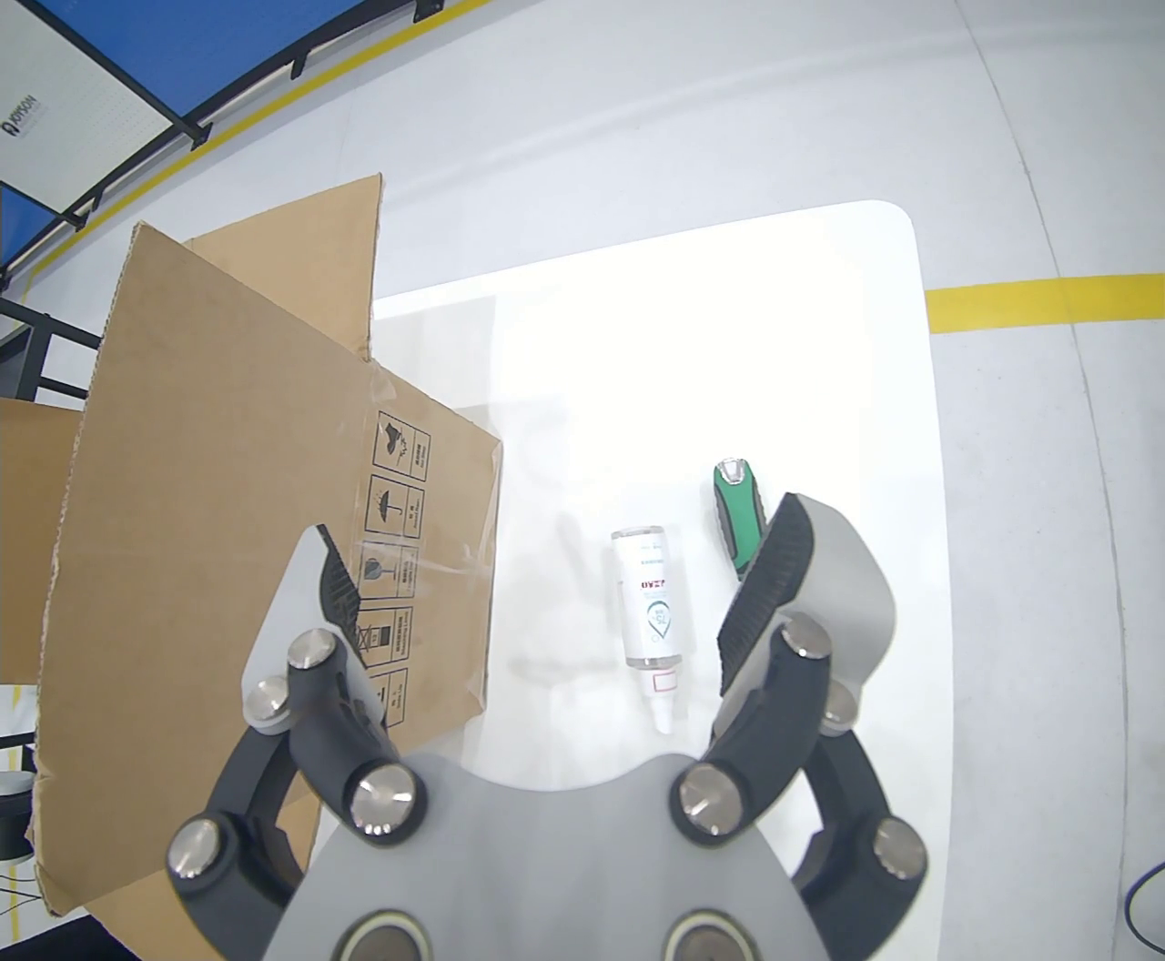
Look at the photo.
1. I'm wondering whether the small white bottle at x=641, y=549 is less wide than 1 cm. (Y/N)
N
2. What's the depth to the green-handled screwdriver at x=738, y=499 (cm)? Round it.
30 cm, roughly.
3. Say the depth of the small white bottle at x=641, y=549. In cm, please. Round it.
I'd estimate 31 cm.
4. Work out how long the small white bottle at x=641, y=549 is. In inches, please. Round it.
I'd say 5 in.
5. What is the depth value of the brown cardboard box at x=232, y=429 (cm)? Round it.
It's 18 cm away.
